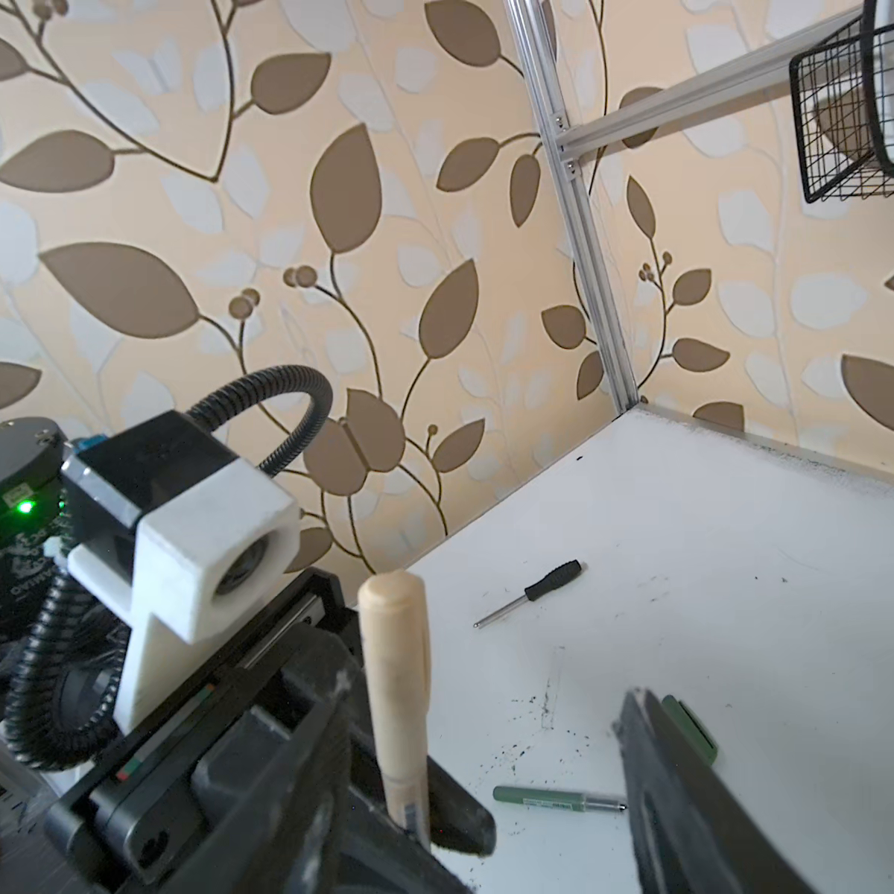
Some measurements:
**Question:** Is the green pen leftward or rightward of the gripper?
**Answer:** Right

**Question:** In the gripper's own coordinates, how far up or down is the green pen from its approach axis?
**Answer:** 34.0 cm down

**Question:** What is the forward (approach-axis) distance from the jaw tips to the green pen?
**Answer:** 17.1 cm

